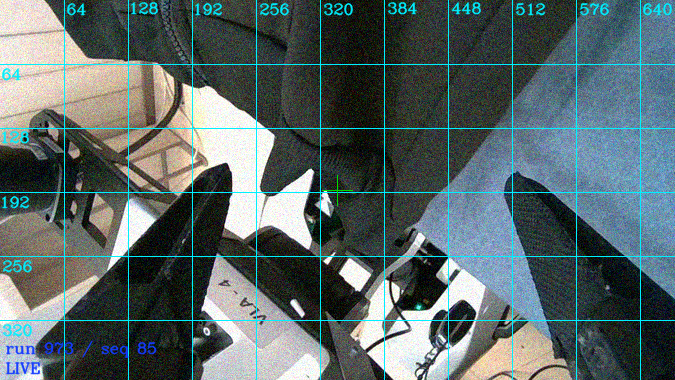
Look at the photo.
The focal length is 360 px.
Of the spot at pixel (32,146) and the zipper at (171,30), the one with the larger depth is the spot at pixel (32,146).
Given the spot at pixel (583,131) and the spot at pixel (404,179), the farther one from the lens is the spot at pixel (404,179).
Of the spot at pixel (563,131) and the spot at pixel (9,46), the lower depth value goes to the spot at pixel (563,131).
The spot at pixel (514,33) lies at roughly 0.104 m from the camera.
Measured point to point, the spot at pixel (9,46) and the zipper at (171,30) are 1.269 m apart.
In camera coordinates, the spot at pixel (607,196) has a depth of 0.133 m.
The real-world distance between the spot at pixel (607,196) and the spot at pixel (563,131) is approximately 0.030 m.
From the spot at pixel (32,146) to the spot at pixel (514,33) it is 0.556 m.
